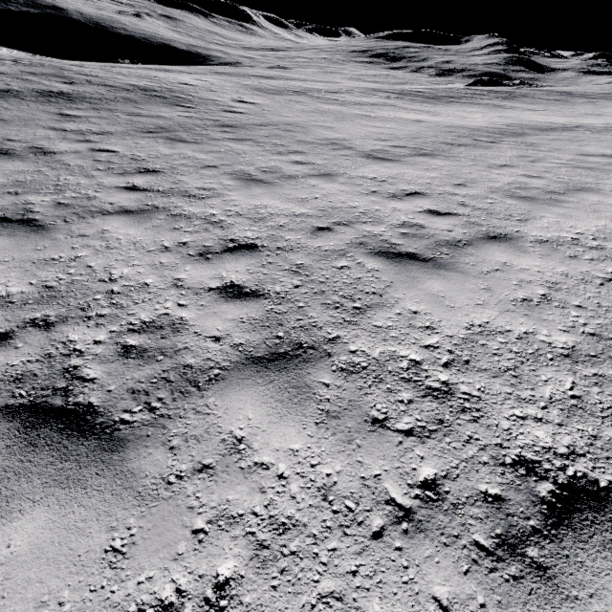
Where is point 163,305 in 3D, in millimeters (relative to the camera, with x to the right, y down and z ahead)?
(-1556, -5, 3354)

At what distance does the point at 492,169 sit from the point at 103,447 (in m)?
9.88

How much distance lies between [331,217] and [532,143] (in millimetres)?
10954

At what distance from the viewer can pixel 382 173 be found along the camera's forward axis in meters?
7.59

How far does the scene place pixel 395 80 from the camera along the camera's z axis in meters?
74.2

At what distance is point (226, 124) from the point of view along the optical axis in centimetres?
1145

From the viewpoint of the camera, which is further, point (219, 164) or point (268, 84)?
point (268, 84)

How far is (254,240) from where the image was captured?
4.57 meters

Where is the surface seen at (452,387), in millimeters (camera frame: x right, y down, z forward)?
(1225, 683, 2555)

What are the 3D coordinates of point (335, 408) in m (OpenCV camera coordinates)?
(0.23, 0.81, 2.41)

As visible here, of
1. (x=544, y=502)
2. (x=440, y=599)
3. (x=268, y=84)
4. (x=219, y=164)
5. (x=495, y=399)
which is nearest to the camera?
(x=440, y=599)

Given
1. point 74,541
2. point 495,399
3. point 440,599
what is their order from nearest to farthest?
1. point 440,599
2. point 74,541
3. point 495,399

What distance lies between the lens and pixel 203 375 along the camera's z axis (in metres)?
2.66

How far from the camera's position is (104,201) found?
5.47 metres

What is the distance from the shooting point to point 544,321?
3.22 meters

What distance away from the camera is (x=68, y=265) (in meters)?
3.87

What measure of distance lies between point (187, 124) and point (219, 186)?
6551mm

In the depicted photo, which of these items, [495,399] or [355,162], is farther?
[355,162]

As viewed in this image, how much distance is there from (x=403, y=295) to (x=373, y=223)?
201 centimetres

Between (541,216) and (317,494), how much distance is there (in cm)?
627

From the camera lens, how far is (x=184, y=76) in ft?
70.4

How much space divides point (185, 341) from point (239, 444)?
1.21m

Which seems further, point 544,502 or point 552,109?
point 552,109
